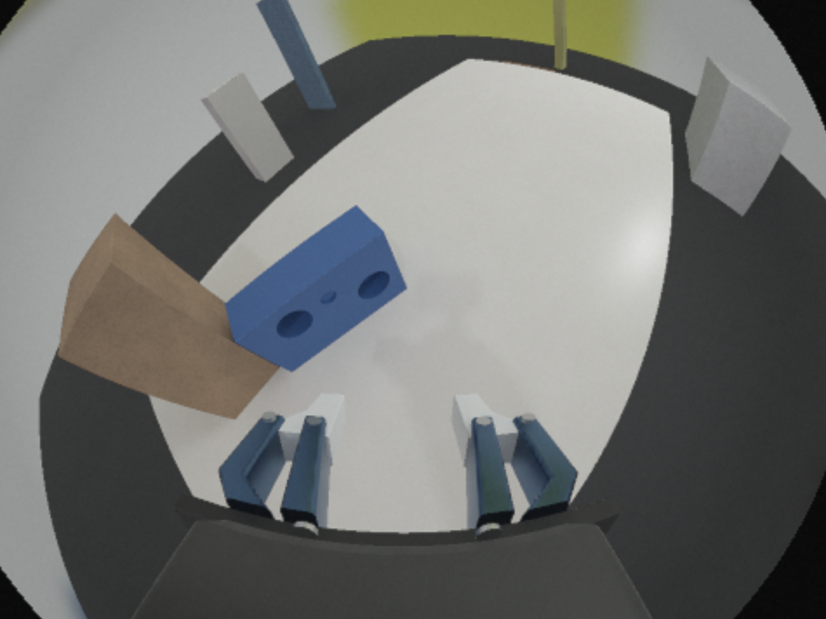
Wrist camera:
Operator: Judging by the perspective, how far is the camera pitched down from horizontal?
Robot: About 62 deg.
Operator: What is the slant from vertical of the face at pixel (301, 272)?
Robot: About 90 deg.
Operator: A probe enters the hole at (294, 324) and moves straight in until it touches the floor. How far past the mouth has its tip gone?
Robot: About 0.025 meters.
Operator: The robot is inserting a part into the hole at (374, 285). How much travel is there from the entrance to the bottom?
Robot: About 0.021 meters.
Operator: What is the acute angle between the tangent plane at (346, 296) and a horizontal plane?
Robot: About 90 deg.
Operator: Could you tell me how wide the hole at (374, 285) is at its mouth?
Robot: About 0.032 meters.
